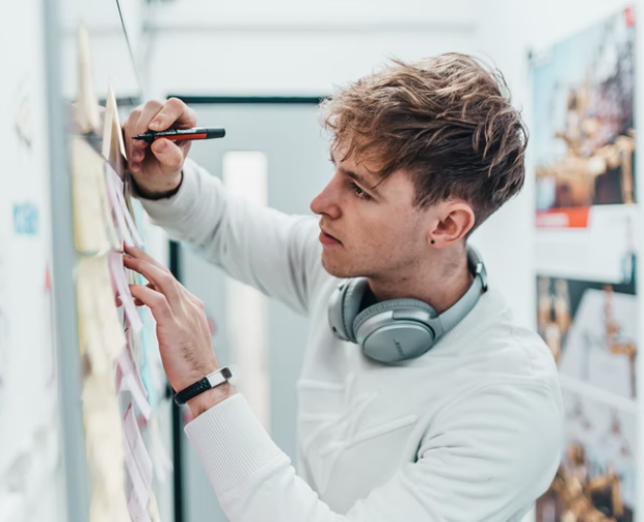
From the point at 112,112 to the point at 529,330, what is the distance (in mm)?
691

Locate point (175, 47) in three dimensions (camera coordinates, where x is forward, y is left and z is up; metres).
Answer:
(2.67, 0.59, 0.86)

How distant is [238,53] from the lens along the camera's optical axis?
2708 millimetres

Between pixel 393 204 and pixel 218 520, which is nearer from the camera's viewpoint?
pixel 393 204

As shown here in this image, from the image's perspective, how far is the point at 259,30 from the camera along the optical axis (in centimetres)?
270

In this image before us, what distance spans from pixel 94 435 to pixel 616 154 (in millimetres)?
1791

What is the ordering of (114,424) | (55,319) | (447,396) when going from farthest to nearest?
(447,396) → (114,424) → (55,319)

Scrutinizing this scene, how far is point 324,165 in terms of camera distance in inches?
112

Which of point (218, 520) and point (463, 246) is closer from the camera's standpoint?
point (463, 246)

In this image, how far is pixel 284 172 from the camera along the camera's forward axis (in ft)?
9.25

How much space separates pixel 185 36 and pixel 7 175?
2067 millimetres

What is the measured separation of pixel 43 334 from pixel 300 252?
1.48ft

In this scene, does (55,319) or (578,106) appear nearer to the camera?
(55,319)

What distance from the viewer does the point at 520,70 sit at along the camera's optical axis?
2.52m

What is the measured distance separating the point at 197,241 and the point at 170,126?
1.04 feet

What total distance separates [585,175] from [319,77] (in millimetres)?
1200

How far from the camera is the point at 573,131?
2115 millimetres

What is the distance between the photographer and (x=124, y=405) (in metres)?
0.55

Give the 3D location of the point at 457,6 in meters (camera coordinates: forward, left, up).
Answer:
(2.84, -0.58, 1.09)

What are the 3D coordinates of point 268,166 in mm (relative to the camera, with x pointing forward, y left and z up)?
(2810, 227, 401)

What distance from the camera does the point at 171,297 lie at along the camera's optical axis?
0.68 metres

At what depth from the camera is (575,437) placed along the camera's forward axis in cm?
212

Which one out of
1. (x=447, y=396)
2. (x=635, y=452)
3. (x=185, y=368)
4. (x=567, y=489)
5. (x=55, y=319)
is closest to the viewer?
(x=55, y=319)
